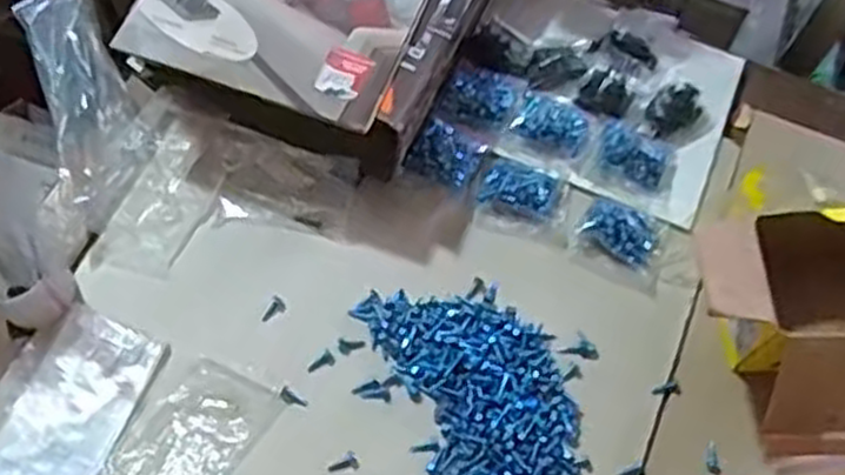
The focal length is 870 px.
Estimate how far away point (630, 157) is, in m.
0.751
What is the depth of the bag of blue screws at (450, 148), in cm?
74.9
